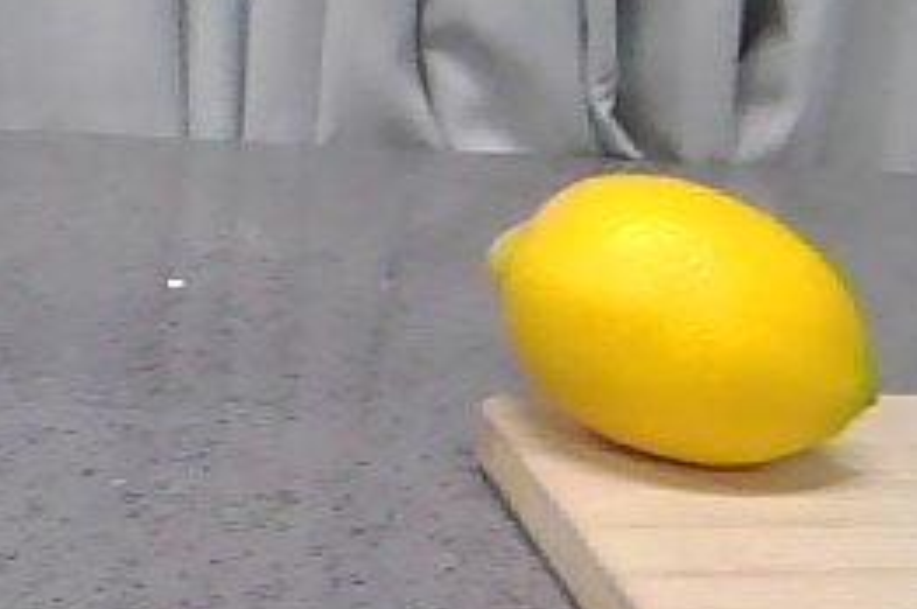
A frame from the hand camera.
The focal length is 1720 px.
width of the lemon (centimeters): 6.7
depth to the lemon (centimeters): 37.8
